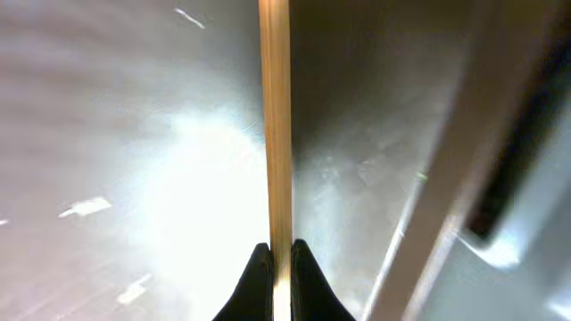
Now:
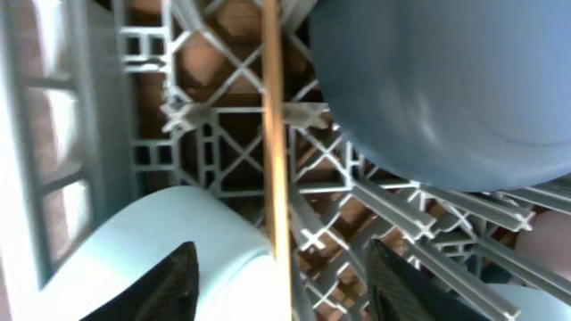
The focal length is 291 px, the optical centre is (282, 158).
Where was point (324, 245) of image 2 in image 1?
out of view
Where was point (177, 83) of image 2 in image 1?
out of view
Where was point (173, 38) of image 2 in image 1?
out of view
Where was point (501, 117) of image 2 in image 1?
out of view
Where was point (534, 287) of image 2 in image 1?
out of view
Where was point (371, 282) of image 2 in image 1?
on the gripper
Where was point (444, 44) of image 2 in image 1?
out of view
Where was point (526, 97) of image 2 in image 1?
out of view
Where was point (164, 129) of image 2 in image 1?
out of view
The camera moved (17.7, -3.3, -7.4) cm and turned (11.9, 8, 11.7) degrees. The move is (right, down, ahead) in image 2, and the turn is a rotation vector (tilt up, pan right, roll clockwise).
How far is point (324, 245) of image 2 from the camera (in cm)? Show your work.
Match in image 1: out of view, so can't triangulate
Estimated depth ≈ 21.8 cm
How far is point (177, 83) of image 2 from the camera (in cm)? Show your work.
Match in image 1: out of view, so can't triangulate
Estimated depth ≈ 18.0 cm
